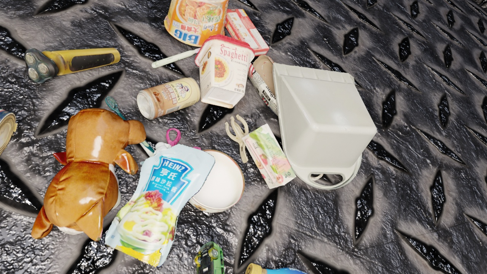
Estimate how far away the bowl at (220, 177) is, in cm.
62.2
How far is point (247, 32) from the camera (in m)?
0.922
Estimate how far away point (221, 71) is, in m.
0.704
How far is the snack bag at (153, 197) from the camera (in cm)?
54.8
